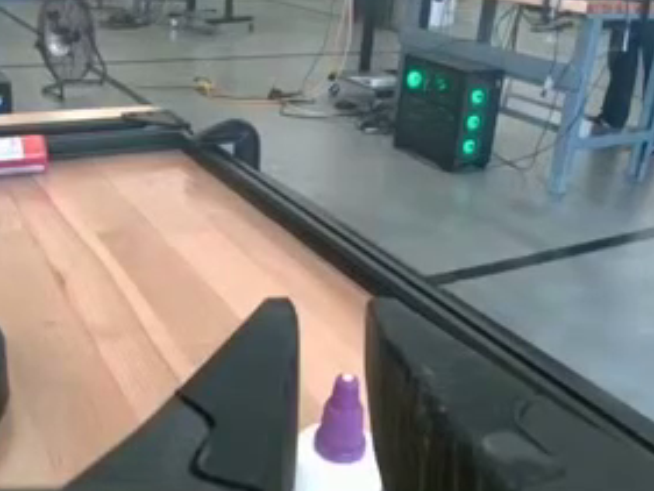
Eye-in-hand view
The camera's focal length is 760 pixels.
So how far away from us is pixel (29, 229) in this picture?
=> About 57cm.
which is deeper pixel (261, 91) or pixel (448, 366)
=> Pixel (261, 91).
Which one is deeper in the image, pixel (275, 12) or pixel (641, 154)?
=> Pixel (275, 12).
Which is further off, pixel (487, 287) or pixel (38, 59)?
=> Pixel (38, 59).
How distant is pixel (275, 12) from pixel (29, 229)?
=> About 450cm.
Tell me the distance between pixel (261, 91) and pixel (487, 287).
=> About 206cm.
